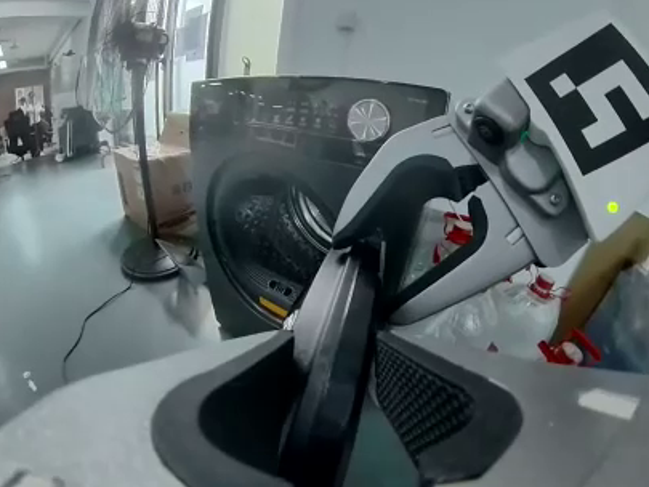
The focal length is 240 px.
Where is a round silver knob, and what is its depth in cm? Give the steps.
Position in the image: (369, 117)
Opposite edges: (346, 120), (390, 120)
Apparent size = 390 - 346 = 44 px
Actual size ~ 6.4 cm
Distance = focal length * actual size / apparent size = 240 * 6.4 / 44 = 34.9 cm
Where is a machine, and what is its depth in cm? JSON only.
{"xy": [281, 144], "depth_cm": 42.2}
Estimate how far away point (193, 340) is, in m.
0.758
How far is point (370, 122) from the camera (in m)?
0.335
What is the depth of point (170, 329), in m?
0.774
